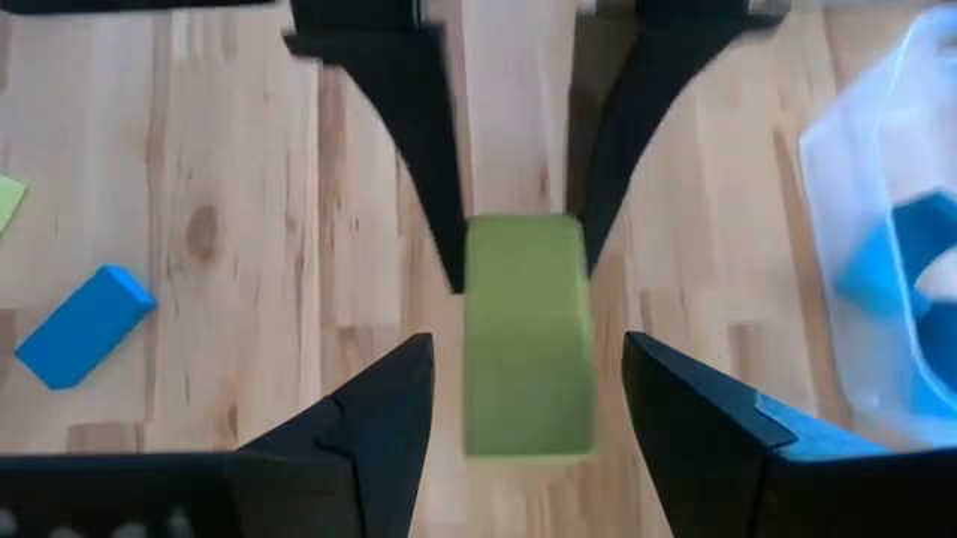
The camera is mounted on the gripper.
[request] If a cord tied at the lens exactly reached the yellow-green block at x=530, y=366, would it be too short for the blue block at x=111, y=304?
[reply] yes
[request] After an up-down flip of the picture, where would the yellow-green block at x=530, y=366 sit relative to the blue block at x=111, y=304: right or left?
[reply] right
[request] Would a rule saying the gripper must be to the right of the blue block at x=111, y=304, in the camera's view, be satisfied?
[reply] yes
